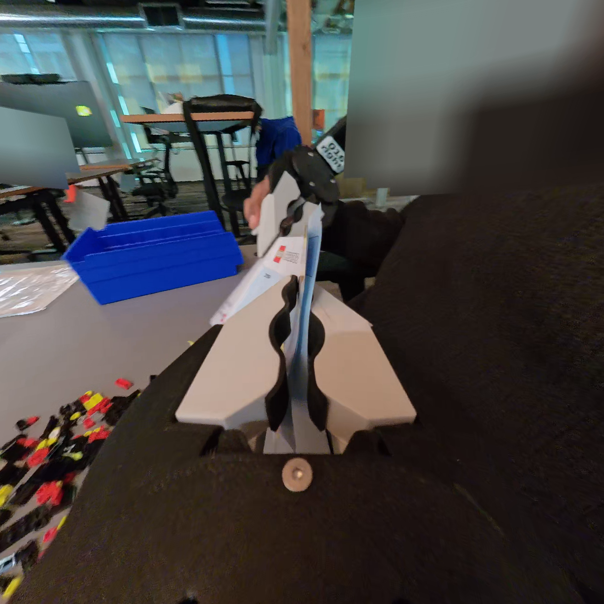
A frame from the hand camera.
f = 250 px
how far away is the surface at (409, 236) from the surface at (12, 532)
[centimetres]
Roughly 44.6 cm in a straight line.
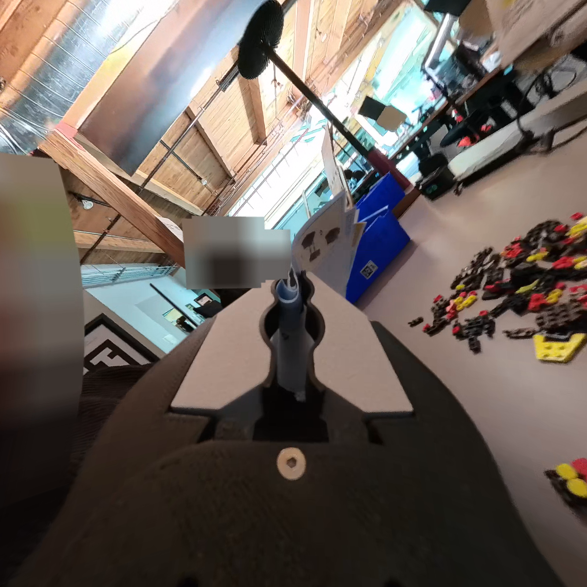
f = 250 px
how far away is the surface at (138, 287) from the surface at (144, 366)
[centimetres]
Roughly 539.7 cm in a straight line.
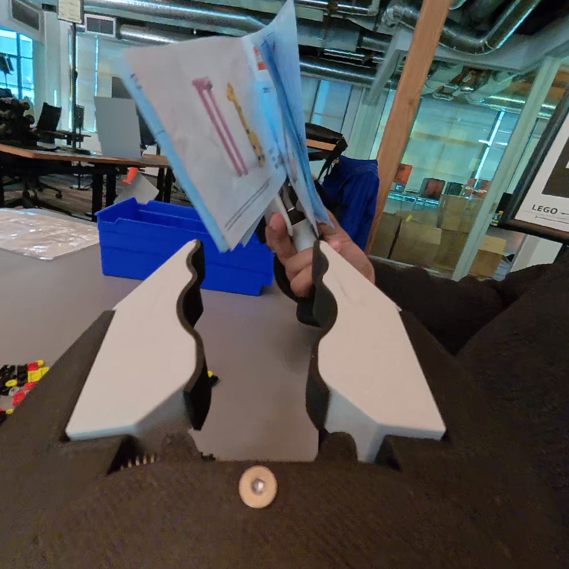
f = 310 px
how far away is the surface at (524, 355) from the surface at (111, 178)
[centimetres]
Roughly 357.3 cm in a straight line.
